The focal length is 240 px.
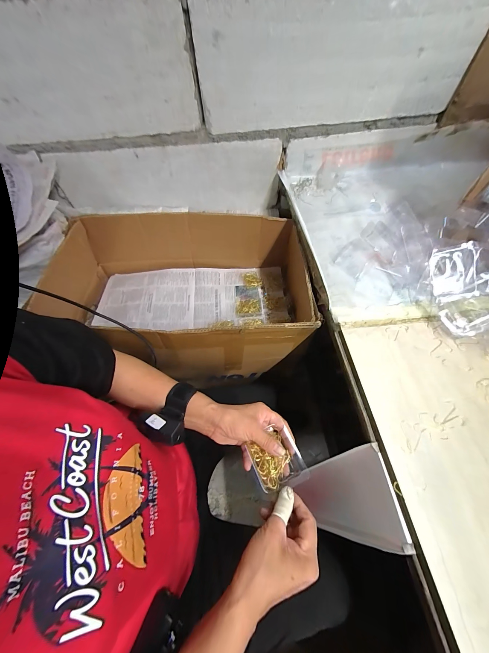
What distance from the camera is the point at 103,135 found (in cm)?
57.4

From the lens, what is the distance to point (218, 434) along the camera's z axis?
0.355 metres

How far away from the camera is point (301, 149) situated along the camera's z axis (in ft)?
2.099

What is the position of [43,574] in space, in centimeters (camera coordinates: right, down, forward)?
(-14.3, 17.6, 17.1)

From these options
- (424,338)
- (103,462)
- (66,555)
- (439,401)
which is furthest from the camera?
(424,338)

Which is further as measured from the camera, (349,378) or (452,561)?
(349,378)

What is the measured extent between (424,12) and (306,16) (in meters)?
0.230

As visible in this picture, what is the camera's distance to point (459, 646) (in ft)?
0.793

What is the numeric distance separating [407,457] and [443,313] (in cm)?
26.9

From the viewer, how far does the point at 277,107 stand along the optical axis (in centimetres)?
55.4

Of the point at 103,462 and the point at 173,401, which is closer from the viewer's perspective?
the point at 103,462

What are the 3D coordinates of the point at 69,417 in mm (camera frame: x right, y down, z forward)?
(-169, 88, 232)

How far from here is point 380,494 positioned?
0.323 m

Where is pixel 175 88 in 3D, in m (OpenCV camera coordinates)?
(-0.148, -0.510, 0.515)

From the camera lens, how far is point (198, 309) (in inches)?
28.05

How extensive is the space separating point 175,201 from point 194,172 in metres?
0.113

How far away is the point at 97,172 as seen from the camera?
2.114 feet

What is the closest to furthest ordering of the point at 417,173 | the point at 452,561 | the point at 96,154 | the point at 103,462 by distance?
the point at 103,462
the point at 452,561
the point at 96,154
the point at 417,173

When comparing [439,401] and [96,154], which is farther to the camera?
[96,154]

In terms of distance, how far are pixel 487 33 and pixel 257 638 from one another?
1.163 m

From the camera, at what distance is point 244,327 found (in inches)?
18.13

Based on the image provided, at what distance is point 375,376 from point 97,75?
0.782 meters

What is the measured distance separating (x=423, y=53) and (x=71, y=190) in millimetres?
896
